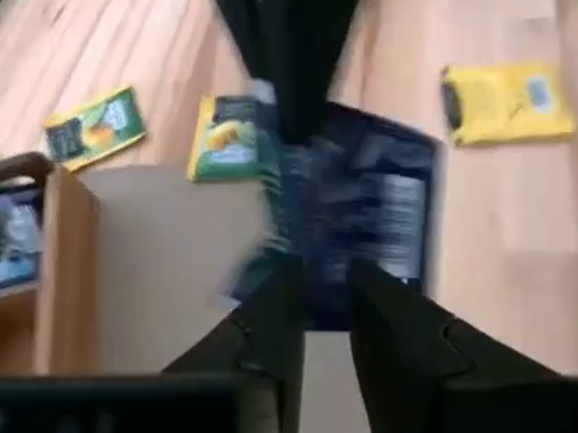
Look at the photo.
Question: Picture this frame reflected across its horizontal center line. On which side of the dark navy tea packet at pixel [350, 183], right or left, does the yellow tea packet at pixel [93, 131] land?
Answer: Left

Question: Putting the yellow tea packet at pixel [93, 131] into the spot the dark navy tea packet at pixel [350, 183] currently occupies means moving it which way in the image, right or left?
Answer: Right

